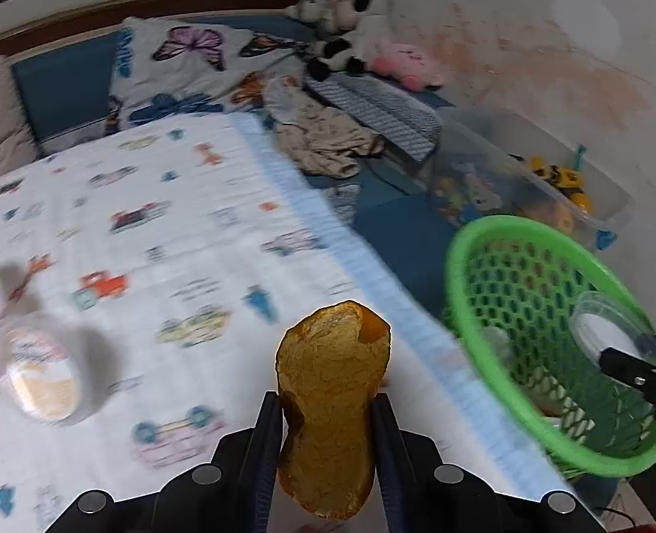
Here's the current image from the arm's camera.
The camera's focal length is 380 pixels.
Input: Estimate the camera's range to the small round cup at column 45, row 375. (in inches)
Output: The z-distance from the camera to the small round cup at column 45, row 375 is 6.0 inches.
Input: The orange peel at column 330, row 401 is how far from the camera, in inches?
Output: In camera coordinates, the orange peel at column 330, row 401 has a depth of 4.3 inches.
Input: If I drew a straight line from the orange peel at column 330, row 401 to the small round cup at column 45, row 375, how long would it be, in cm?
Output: The 3D distance between the orange peel at column 330, row 401 and the small round cup at column 45, row 375 comes to 15.4 centimeters.
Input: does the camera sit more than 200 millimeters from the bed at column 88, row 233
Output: Yes.
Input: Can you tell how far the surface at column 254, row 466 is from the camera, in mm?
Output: The surface at column 254, row 466 sits 77 millimeters from the camera.
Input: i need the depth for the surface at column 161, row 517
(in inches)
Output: In camera coordinates, the surface at column 161, row 517 has a depth of 2.2 inches.
